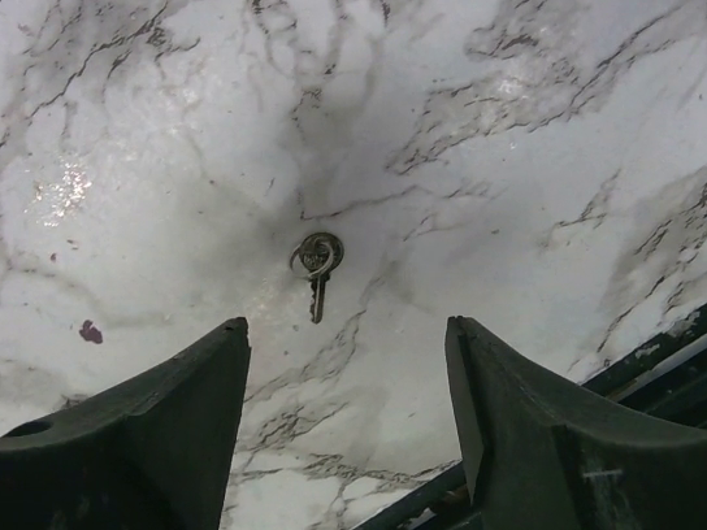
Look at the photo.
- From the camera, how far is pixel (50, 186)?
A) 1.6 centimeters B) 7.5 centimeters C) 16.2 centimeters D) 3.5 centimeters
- C)
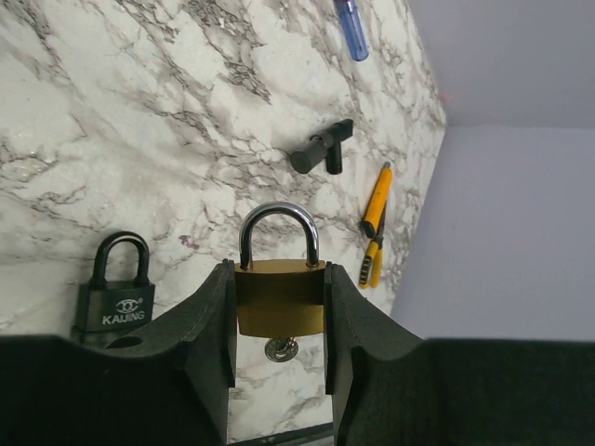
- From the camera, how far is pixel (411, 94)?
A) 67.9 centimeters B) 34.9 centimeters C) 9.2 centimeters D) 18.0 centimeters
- A)
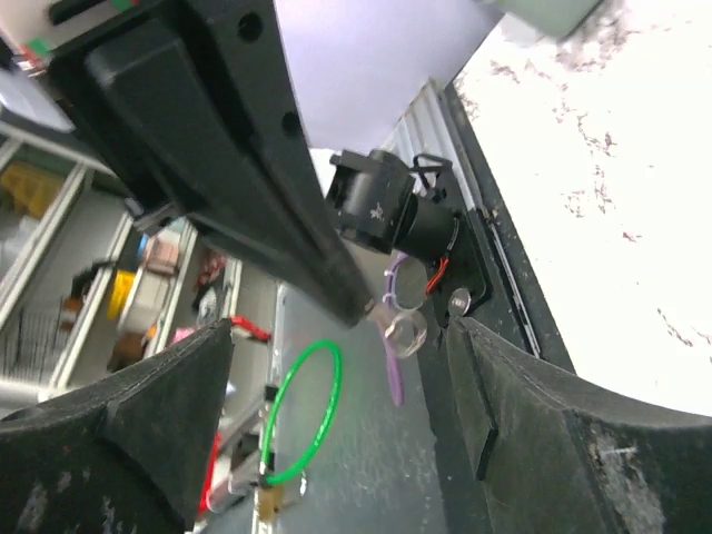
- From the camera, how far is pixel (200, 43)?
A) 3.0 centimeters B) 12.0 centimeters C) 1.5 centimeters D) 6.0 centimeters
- B)
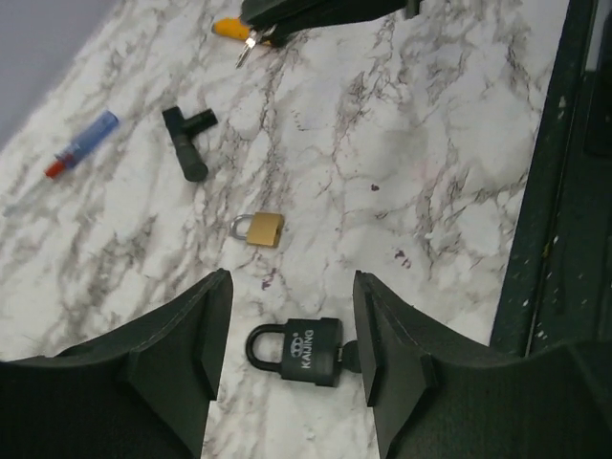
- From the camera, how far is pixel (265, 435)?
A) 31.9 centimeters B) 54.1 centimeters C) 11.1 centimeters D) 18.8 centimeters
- A)
